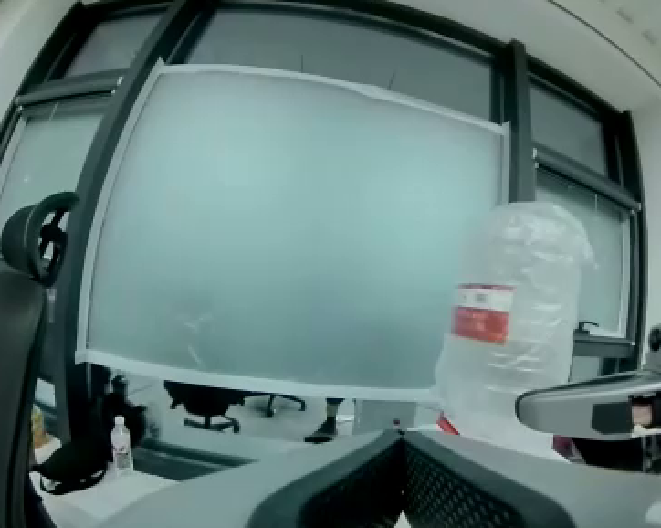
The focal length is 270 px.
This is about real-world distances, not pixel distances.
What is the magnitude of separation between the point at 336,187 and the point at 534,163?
33.69 inches

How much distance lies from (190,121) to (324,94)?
552 mm

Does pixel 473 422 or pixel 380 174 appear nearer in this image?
pixel 473 422

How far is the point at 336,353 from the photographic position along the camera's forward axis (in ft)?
3.147

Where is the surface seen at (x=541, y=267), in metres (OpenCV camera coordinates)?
(0.340, -0.002, 0.367)

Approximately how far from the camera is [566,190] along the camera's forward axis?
101.4cm

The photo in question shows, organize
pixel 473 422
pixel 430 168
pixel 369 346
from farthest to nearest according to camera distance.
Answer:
1. pixel 430 168
2. pixel 369 346
3. pixel 473 422

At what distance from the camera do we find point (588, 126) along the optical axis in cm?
119.7

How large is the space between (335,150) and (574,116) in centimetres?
152.9

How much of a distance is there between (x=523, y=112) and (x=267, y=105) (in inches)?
43.94

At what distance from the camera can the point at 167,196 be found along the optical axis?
1040 millimetres

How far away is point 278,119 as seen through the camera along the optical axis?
1.079m

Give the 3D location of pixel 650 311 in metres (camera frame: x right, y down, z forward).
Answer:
(1.654, 0.203, 0.823)

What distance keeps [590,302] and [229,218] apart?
165.6cm

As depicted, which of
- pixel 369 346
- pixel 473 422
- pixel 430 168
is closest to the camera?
pixel 473 422

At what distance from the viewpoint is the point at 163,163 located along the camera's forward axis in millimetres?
1059

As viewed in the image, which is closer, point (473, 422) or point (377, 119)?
point (473, 422)

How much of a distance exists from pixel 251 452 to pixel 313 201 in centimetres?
106.6

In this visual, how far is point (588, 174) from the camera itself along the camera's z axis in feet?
3.162

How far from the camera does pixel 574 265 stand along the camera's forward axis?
1.175ft

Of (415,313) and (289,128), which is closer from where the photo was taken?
(415,313)

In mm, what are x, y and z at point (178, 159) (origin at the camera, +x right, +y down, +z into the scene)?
(-609, -411, 1060)

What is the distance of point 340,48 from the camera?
3.945 feet
